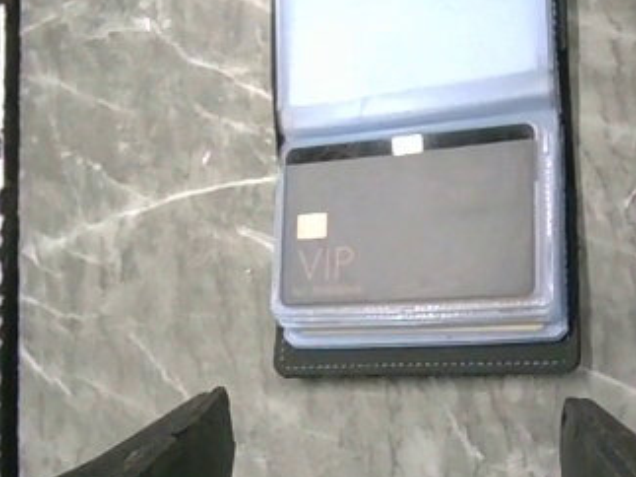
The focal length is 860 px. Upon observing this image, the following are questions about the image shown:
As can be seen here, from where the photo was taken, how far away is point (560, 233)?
0.256m

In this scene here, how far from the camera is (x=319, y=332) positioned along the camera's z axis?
0.285 metres

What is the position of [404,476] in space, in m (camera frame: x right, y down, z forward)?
(0.029, 0.080, 0.282)

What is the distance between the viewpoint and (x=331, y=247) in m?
0.282

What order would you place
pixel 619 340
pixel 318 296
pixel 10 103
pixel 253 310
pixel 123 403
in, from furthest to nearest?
pixel 10 103 → pixel 123 403 → pixel 253 310 → pixel 318 296 → pixel 619 340

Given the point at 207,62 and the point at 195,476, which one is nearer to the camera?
the point at 195,476

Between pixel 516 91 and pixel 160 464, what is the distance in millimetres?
189

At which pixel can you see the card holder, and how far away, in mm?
(424, 138), 275 mm

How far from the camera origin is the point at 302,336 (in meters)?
0.289

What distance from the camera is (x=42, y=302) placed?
35.8 centimetres

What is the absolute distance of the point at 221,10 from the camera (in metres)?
0.332

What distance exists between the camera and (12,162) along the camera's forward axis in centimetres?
37.1

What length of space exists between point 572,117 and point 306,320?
4.24 inches

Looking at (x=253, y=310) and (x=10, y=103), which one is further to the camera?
(x=10, y=103)

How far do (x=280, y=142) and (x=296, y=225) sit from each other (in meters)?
0.035

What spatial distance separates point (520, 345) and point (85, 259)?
0.180m

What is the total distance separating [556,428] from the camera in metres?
0.260

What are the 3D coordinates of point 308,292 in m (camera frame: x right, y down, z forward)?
(-0.003, 0.018, 0.283)
